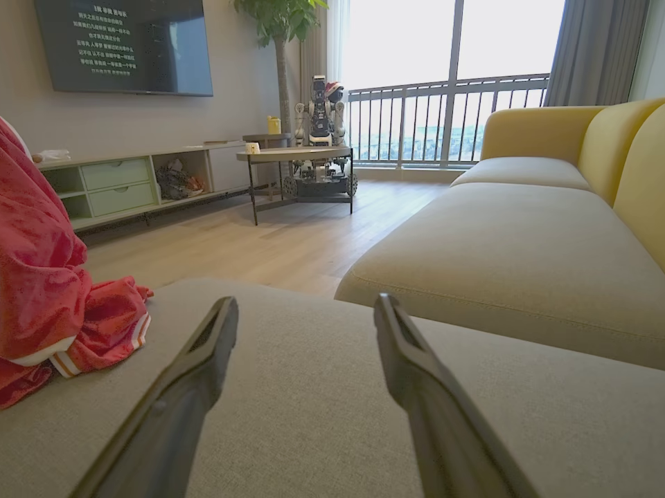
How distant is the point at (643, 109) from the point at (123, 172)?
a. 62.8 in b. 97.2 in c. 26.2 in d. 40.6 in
b.
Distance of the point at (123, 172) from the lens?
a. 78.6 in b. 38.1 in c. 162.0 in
a.
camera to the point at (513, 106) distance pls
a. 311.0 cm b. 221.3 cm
a.
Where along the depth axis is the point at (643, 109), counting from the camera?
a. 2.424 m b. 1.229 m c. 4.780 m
b.
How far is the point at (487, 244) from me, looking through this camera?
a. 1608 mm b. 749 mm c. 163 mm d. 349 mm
b.
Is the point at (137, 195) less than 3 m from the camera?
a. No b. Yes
b.
